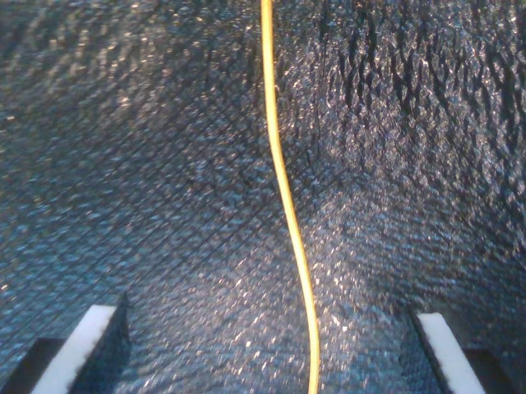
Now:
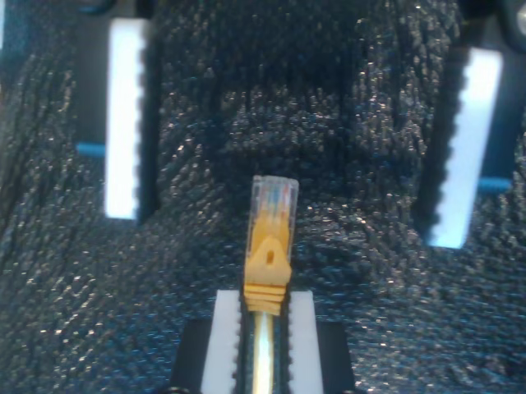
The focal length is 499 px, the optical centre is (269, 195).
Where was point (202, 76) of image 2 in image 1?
out of view
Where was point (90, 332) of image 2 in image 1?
out of view
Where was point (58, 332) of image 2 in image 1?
out of view
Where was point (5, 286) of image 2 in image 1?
out of view
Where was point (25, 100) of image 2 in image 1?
out of view
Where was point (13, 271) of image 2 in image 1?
out of view
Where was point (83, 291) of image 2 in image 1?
out of view
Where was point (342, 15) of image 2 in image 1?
out of view
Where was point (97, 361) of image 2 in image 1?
out of view
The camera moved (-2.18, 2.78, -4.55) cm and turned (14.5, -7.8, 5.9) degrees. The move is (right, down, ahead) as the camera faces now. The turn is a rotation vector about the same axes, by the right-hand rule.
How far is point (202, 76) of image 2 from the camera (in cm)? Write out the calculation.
Same point in image 1: out of view, so can't triangulate
Depth by eye ≈ 37.7 cm
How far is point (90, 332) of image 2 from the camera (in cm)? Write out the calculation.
Same point in image 1: out of view, so can't triangulate
Depth by eye ≈ 36.1 cm
